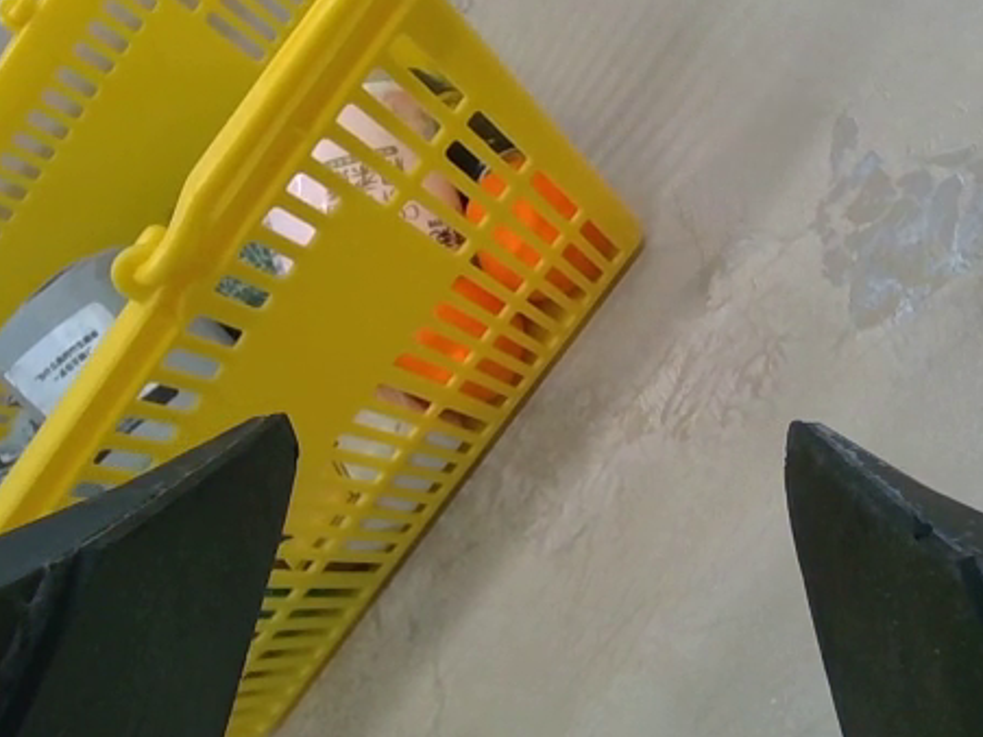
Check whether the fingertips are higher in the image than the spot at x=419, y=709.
yes
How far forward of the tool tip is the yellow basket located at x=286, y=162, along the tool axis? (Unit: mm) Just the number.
148
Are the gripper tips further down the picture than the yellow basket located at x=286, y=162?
yes
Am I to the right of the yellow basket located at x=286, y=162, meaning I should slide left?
yes
